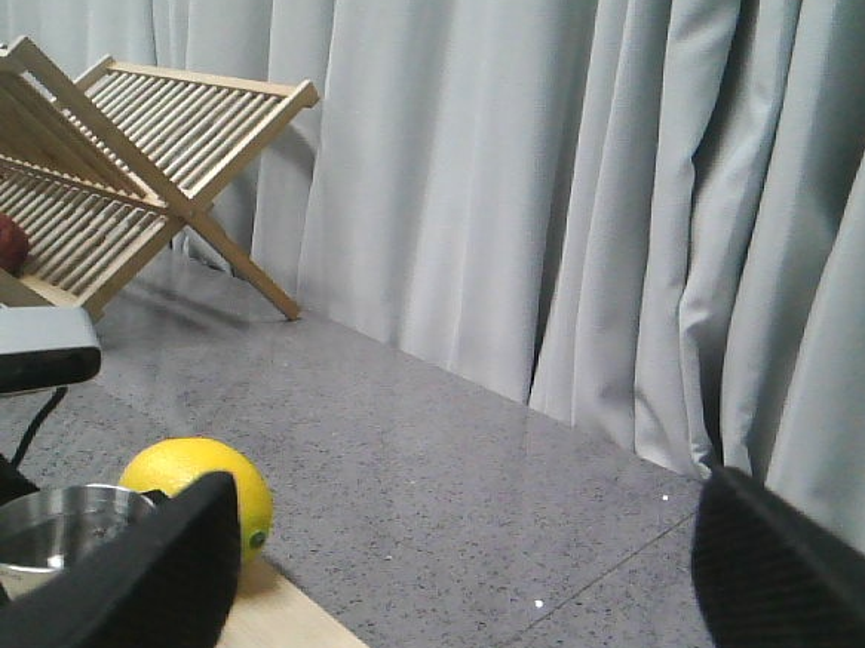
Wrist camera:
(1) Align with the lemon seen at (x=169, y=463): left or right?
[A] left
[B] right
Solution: A
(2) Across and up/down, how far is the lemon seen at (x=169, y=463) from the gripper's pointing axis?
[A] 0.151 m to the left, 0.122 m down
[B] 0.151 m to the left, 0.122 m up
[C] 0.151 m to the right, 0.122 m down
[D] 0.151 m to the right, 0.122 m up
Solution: A
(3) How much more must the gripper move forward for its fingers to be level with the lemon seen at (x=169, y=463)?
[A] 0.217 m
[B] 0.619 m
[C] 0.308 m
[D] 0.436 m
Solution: A
